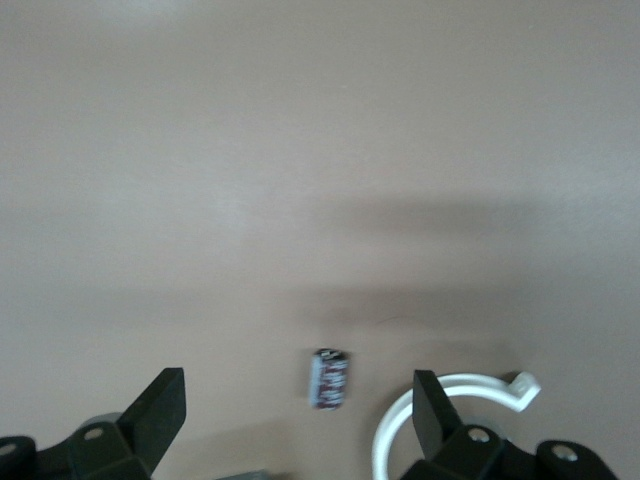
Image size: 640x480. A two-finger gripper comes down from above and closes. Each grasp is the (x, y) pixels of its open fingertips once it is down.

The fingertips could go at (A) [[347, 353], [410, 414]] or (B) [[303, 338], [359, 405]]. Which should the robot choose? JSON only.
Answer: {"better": "B", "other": "finger_hits_object"}

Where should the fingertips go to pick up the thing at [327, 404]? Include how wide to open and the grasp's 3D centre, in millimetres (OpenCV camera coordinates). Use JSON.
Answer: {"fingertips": [[301, 370], [355, 379]], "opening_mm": 50, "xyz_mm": [5, 121, 359]}

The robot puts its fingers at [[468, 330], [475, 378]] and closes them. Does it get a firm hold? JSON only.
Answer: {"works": false, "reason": "finger_hits_object"}

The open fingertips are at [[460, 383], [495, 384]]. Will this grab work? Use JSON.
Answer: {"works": false, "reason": "too_narrow"}

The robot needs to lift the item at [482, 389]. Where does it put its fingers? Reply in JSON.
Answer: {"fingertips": [[486, 366], [488, 405]]}

